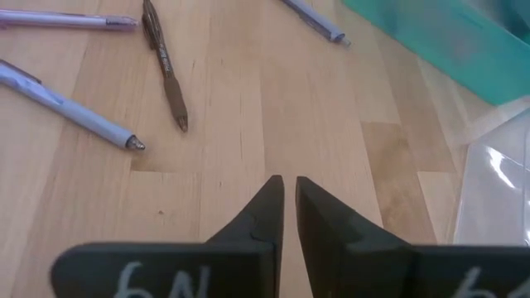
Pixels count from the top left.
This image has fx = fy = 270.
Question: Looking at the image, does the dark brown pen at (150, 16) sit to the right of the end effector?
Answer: no

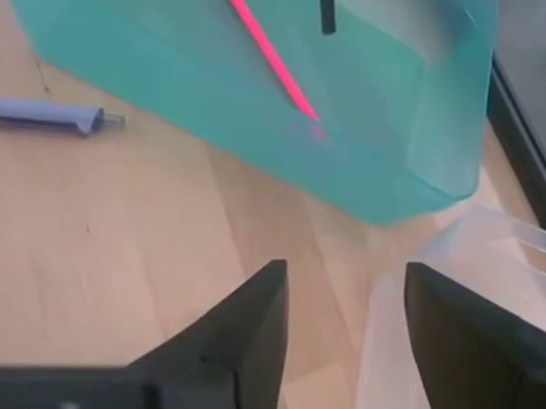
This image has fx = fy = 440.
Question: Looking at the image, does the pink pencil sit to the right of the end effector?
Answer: no

